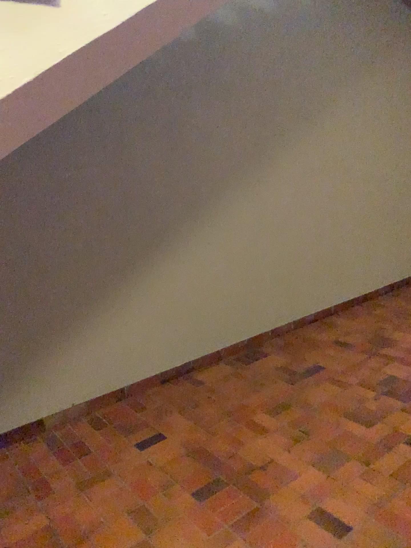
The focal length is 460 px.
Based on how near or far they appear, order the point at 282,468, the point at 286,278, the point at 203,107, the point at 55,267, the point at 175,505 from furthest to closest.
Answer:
the point at 286,278
the point at 203,107
the point at 55,267
the point at 282,468
the point at 175,505

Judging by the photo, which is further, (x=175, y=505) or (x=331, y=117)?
(x=331, y=117)

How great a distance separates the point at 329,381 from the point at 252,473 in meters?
1.15

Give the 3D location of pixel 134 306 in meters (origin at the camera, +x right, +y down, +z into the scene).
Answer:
(-0.52, 0.29, 3.45)

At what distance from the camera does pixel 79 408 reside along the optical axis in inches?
128

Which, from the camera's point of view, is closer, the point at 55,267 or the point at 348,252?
the point at 55,267

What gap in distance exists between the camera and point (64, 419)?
3.14m

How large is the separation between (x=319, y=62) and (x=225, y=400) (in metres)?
3.19

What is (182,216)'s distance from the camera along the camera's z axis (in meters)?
3.61

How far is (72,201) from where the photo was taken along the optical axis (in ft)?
10.0

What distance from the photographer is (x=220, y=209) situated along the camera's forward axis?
150 inches

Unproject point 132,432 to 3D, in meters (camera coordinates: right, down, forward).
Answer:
(-0.46, 1.05, 2.93)

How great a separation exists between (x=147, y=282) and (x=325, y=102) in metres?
2.51

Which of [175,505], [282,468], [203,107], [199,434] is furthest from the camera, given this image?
[203,107]

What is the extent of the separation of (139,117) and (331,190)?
223 centimetres

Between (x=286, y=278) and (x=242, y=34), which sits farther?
(x=286, y=278)

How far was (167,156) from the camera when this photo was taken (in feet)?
11.3

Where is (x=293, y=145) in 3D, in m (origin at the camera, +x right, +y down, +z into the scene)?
(0.82, -1.13, 4.23)

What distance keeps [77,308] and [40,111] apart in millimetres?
1923

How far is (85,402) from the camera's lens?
331cm

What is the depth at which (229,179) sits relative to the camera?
3.84 metres

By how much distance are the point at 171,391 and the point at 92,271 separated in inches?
41.9

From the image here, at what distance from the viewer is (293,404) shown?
307 cm
